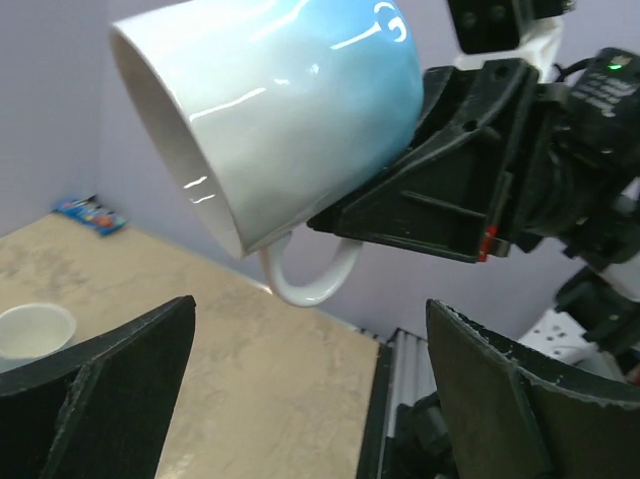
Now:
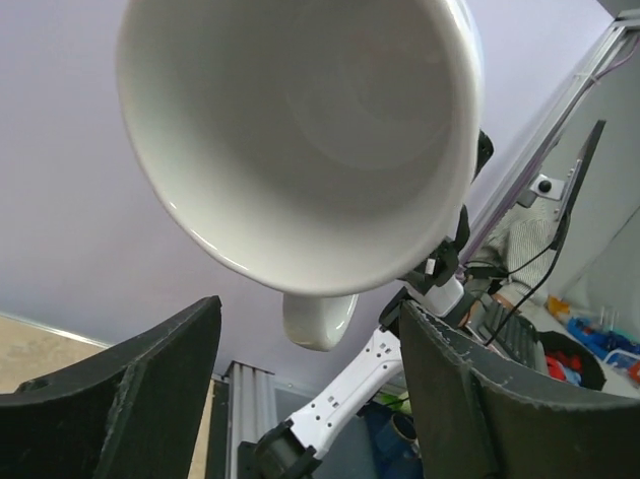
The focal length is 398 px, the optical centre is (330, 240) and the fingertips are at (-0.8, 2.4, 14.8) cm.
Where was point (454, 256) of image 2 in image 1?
[637, 230]
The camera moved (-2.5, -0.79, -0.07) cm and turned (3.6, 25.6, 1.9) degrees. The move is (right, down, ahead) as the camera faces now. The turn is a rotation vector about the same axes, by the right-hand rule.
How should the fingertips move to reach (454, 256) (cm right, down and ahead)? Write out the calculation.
Same point in image 1: (637, 230)
Lens distortion: too large to triangulate
Estimated depth ≈ 35.9 cm
Right of the camera = (x - centre x) * depth / focal length = (454 - 330) * 35.9 / 398 = 11.2 cm
Down from the camera = (y - centre y) * depth / focal length = (256 - 240) * 35.9 / 398 = 1.4 cm
Offset = (right, down, depth) - fingertips = (11.2, 1.4, 35.9) - (-0.8, 2.4, 14.8) = (12.0, -1.0, 21.1) cm
Between the fingers? no
